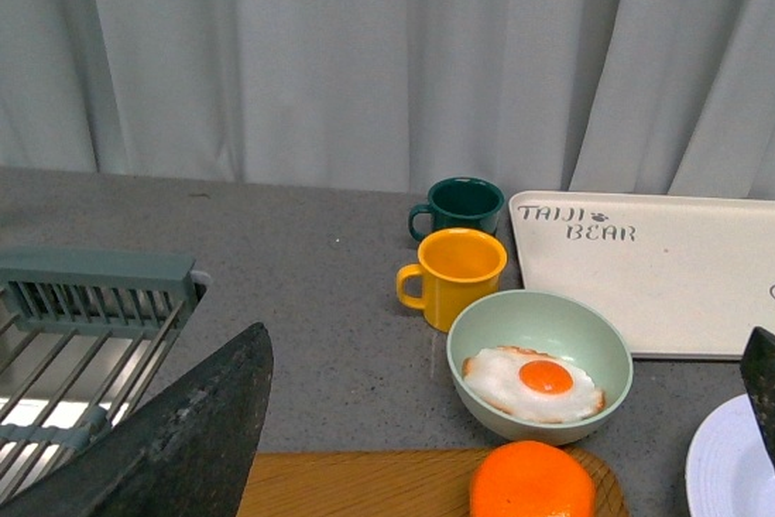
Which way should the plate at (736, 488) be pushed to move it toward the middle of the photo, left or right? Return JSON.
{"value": "left"}
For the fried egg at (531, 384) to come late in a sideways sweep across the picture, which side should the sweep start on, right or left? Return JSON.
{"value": "left"}
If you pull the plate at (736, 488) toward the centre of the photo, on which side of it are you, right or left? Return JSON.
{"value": "left"}
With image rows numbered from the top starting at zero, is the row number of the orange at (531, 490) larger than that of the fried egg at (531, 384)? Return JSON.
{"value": "yes"}
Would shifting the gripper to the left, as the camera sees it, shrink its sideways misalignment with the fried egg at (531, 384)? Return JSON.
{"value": "no"}
